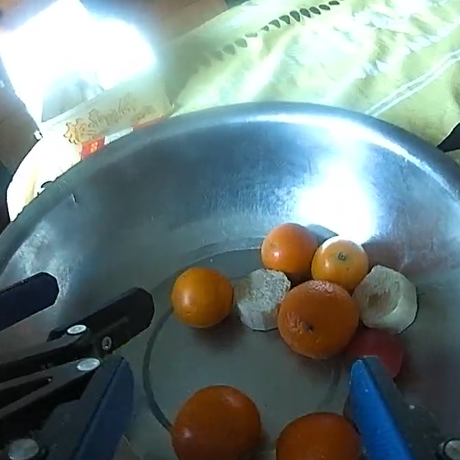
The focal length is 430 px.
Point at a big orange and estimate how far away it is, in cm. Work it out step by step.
Location: (319, 315)
Endpoints: (295, 351), (339, 286)
Apparent size = sqrt((339 - 295)**2 + (351 - 286)**2) = 78 px
Actual size ~ 4.0 cm
Distance = focal length * actual size / apparent size = 430 * 4.0 / 78 = 22.1 cm
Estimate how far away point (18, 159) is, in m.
1.032
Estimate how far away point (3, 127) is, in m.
0.958
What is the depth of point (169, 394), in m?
0.237
